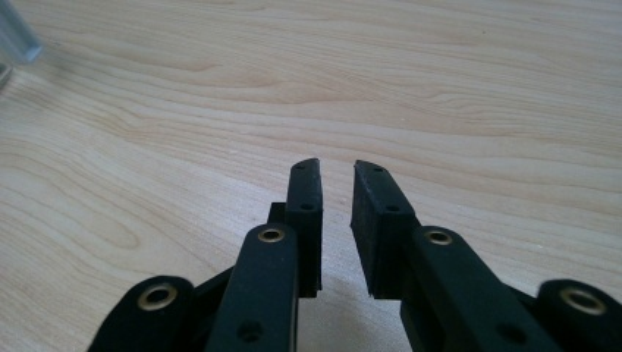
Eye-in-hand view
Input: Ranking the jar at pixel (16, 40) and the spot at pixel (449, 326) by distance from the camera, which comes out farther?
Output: For the jar at pixel (16, 40) versus the spot at pixel (449, 326), the deeper object is the jar at pixel (16, 40).
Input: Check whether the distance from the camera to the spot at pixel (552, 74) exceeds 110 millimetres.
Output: yep
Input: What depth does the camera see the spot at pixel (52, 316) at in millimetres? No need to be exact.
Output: In camera coordinates, the spot at pixel (52, 316) has a depth of 124 millimetres.
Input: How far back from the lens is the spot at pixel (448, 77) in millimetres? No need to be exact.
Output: From the viewpoint of this photo, the spot at pixel (448, 77) is 219 millimetres away.
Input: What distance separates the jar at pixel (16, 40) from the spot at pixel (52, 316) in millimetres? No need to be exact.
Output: Taking depth into account, the jar at pixel (16, 40) and the spot at pixel (52, 316) are 176 millimetres apart.
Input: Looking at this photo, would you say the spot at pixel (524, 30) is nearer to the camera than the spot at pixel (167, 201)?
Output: nope
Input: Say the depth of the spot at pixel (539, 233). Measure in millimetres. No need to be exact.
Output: From the viewpoint of this photo, the spot at pixel (539, 233) is 144 millimetres away.
